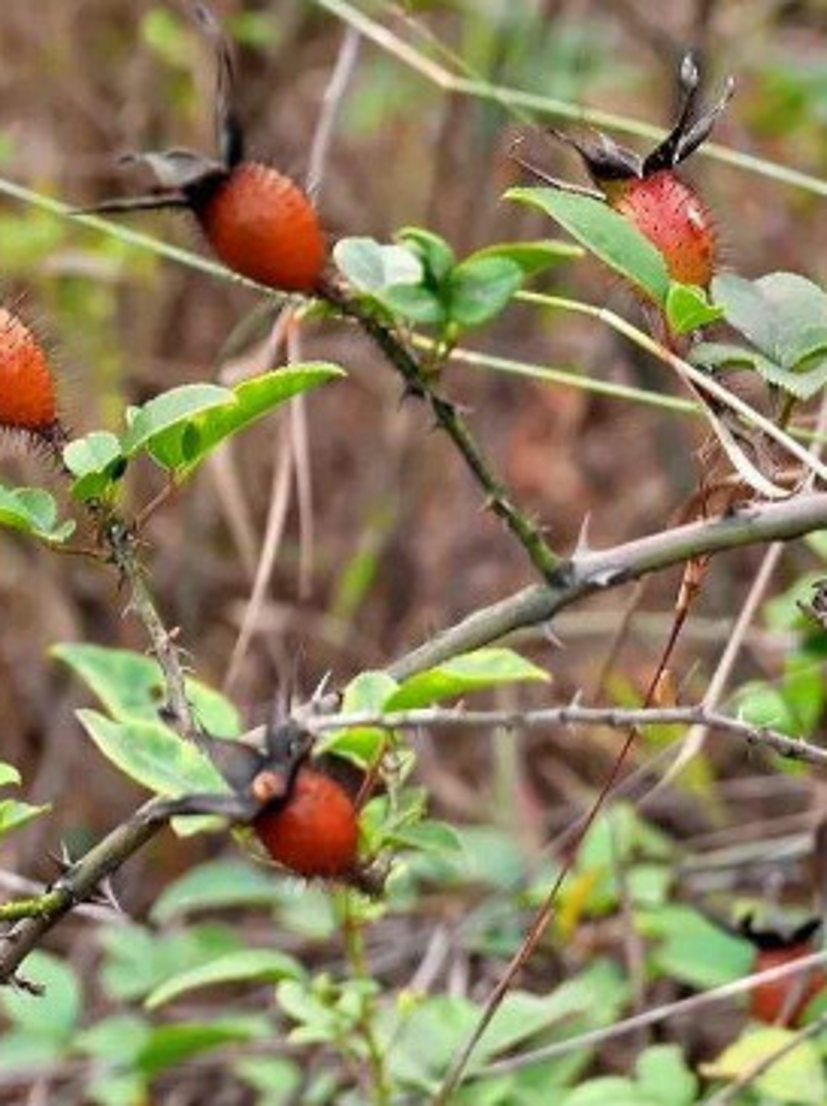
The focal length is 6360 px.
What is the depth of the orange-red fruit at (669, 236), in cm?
114.5
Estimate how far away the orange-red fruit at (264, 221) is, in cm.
108.4
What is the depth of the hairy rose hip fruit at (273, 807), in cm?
107.6
